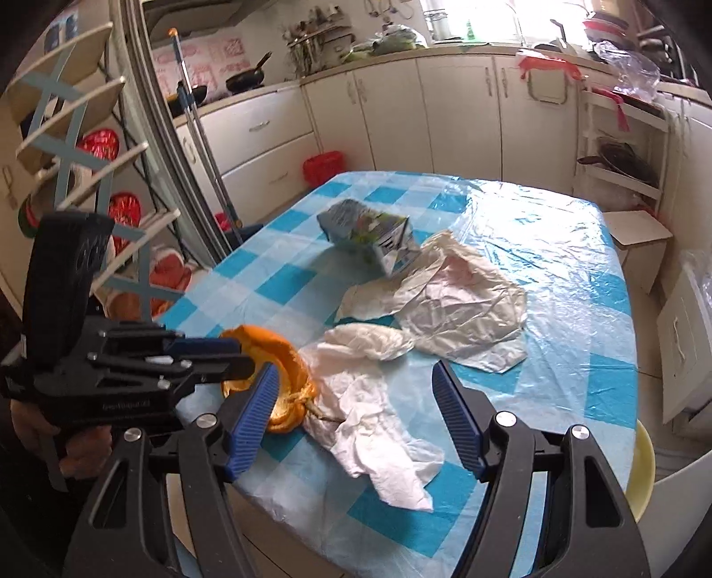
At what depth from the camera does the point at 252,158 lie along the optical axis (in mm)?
1234

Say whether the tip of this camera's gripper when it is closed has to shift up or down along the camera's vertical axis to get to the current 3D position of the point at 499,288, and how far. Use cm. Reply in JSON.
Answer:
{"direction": "up", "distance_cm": 4.5}

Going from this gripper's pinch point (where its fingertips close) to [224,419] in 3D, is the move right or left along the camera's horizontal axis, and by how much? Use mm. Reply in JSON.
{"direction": "left", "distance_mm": 45}

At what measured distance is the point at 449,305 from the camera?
8.00 inches

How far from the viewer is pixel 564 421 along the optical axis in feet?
0.406

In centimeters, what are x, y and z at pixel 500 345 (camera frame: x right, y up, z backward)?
(10.7, -3.5, -18.1)

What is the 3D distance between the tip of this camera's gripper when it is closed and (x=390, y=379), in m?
0.064

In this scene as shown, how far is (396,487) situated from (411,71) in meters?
1.467

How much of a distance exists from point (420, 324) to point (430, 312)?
12mm

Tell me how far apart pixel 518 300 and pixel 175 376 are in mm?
248

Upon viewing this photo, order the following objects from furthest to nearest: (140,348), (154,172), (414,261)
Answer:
(154,172) > (414,261) > (140,348)

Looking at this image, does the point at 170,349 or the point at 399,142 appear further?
the point at 399,142

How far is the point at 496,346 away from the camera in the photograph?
182 millimetres

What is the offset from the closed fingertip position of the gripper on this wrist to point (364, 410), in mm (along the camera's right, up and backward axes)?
(4, -32, -29)

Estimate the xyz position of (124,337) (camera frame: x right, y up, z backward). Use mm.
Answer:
(-158, -27, -135)

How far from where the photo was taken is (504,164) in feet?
3.426

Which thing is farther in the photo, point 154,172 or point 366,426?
point 154,172

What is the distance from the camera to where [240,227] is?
3.061 ft

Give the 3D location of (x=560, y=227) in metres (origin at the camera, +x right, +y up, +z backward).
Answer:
(0.258, 0.090, -0.266)

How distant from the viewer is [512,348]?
17.5 centimetres

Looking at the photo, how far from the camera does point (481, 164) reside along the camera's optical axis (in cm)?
112.0

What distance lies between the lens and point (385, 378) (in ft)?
0.613

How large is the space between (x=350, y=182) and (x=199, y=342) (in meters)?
0.412

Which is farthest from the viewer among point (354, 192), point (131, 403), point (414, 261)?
point (354, 192)

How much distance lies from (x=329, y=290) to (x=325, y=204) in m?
0.219

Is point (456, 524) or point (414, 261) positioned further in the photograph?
point (414, 261)

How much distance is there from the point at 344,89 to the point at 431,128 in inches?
21.49
